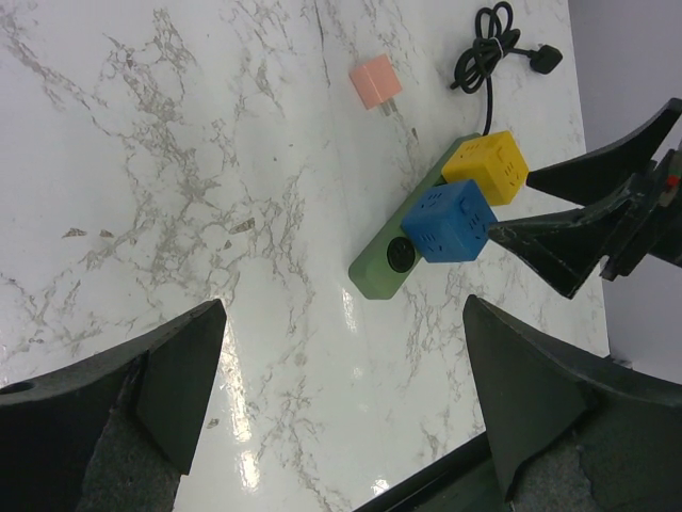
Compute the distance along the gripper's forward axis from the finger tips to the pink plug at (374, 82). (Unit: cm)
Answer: Counting only the direction the gripper points, the pink plug at (374, 82) is ahead of the jaw tips by 32.6 cm.
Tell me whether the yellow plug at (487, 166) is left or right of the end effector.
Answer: Relative to my fingers, the yellow plug at (487, 166) is on my right.
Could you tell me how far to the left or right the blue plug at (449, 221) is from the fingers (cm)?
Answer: In the left-right direction, the blue plug at (449, 221) is displaced from the claw by 9.5 cm to the right.
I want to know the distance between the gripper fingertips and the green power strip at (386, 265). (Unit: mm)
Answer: Distance from the claw tips to the green power strip at (386, 265) is estimated at 273 mm.
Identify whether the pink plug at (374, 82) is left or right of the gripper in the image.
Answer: To grasp the pink plug at (374, 82), the jaws have to slide right.
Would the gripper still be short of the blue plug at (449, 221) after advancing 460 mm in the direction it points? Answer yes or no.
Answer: No
